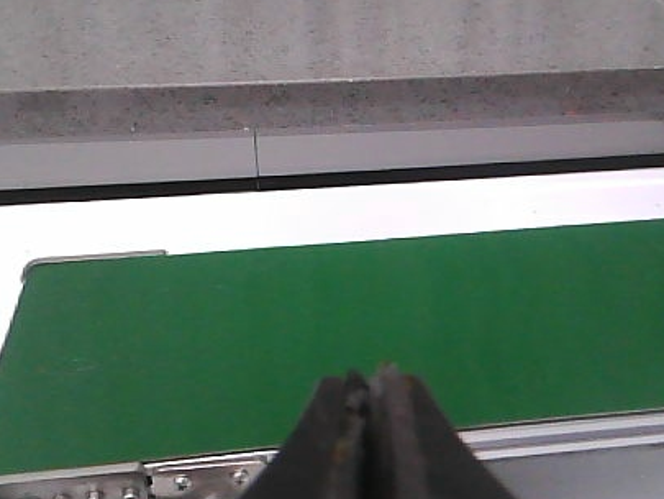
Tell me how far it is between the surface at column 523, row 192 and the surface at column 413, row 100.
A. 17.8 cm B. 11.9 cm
B

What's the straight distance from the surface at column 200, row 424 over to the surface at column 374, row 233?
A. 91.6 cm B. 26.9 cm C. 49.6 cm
B

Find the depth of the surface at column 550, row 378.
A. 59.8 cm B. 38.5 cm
B

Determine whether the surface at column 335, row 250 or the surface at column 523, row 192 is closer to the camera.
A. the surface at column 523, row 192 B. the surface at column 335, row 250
B

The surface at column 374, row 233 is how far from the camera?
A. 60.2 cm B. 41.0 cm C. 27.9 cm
A

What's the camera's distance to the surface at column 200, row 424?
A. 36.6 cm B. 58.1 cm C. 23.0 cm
A

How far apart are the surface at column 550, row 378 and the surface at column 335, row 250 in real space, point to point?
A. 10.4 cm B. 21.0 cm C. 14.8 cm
C

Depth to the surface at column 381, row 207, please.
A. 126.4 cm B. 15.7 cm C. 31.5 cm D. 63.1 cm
D

